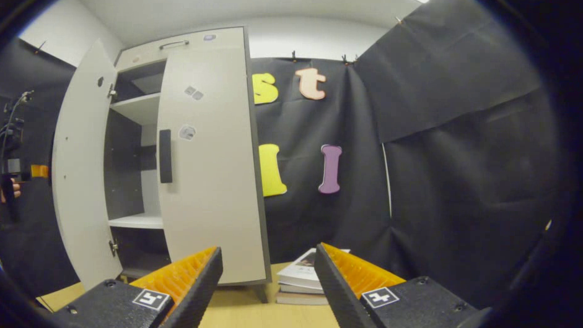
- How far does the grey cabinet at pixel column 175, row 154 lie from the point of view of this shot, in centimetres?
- 43.0 centimetres
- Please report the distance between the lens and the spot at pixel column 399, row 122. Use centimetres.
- 94.5 centimetres
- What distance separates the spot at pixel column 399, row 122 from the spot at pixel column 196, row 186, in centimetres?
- 101.5 centimetres
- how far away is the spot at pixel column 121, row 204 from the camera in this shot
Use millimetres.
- 495 millimetres
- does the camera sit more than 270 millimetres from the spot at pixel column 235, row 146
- yes
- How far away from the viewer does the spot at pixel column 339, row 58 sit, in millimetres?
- 1273 millimetres
